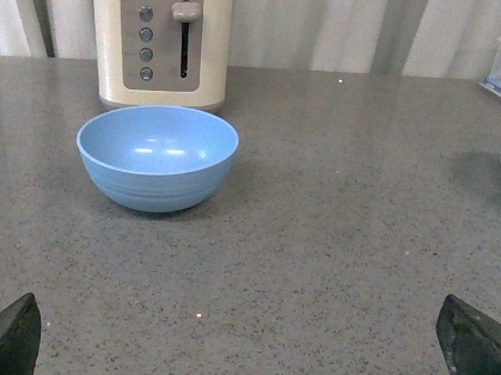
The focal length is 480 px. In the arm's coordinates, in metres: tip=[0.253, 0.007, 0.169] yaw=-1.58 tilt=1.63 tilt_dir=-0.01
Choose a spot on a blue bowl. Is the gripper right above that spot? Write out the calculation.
Blue bowl: pixel (157, 157)
Spot straight below the gripper: below the image
Offset right in the image: about -0.037 m
Offset up in the image: about 0.368 m
Image right, in the arm's axes = (cos(yaw), sin(yaw)) = (cos(-1.58), sin(-1.58)) = (-0.009, -1.000)
Image up, in the arm's axes = (-sin(yaw), cos(yaw)) = (1.000, -0.009)
Move = offset right * image right + offset up * image up = -0.037 * (-0.009, -1.000) + 0.368 * (1.000, -0.009) = (0.368, 0.034) m
Target = tip + move = (0.253, 0.007) + (0.368, 0.034) = (0.621, 0.041) m
Length of the move = sqrt(0.368^2 + 0.034^2) = 0.370 m
Lined up (within 0.02 m)? 0.370 >= 0.02, so no
